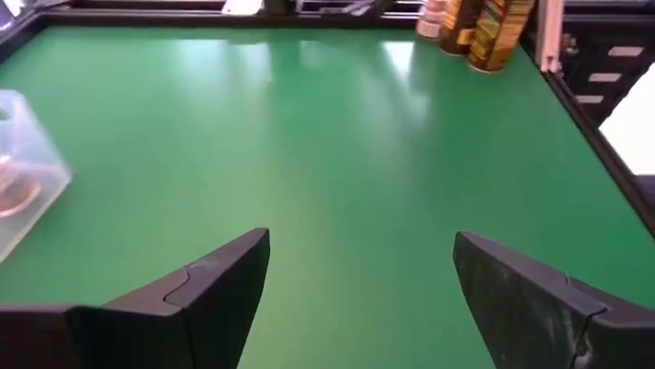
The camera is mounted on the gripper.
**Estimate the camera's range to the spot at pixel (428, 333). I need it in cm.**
22.5 centimetres from the camera.

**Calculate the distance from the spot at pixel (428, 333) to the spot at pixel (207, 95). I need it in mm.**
That's roughly 341 millimetres.

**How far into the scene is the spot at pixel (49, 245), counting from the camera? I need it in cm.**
About 26.6 centimetres.

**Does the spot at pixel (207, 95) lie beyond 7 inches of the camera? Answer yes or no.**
yes

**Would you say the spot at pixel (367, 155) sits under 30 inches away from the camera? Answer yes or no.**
yes

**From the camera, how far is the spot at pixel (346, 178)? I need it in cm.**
It's about 31.1 centimetres away.

